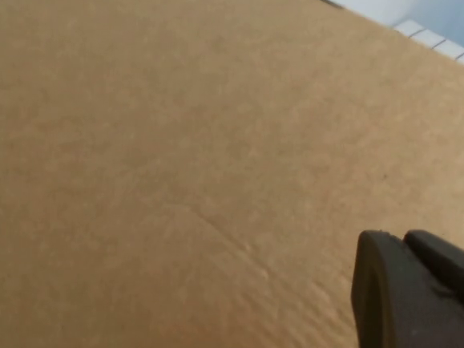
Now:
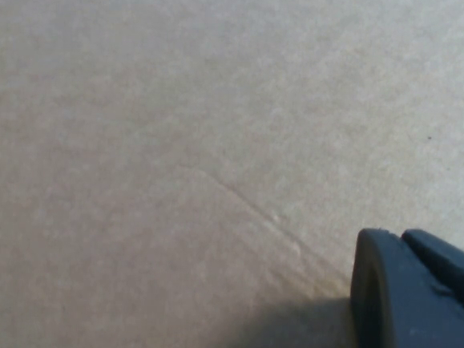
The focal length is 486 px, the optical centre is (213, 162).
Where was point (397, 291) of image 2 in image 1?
on the gripper
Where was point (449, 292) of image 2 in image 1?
on the gripper
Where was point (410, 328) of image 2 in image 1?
on the gripper
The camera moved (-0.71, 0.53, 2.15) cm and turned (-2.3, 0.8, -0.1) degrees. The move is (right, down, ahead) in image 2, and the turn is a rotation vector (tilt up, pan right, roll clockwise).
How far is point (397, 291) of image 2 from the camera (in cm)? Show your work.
Same point in image 1: it moves with the camera, so can't triangulate
Depth by eye ≈ 8.8 cm
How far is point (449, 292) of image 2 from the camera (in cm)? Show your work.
Same point in image 1: it moves with the camera, so can't triangulate
Depth by eye ≈ 8.9 cm
